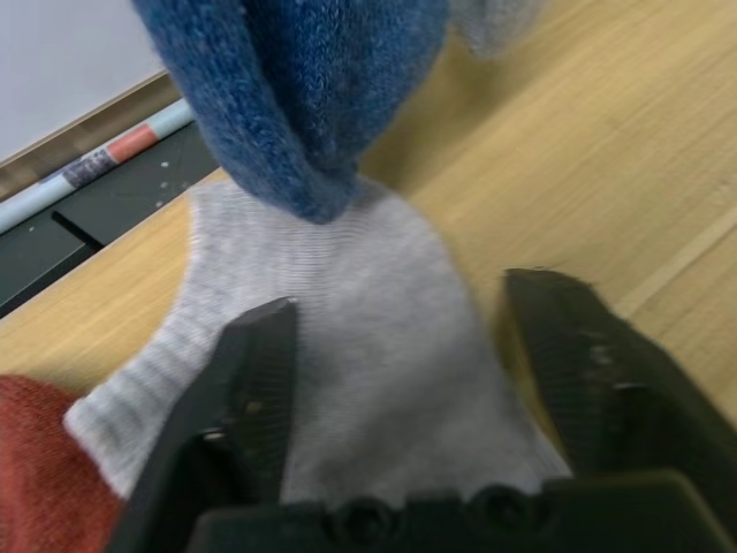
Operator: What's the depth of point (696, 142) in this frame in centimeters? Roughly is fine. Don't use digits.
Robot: thirteen centimetres
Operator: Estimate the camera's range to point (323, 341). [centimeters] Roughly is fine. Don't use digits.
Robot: eleven centimetres
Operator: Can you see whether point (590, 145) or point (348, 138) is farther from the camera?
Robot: point (590, 145)
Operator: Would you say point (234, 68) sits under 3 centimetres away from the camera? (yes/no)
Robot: no
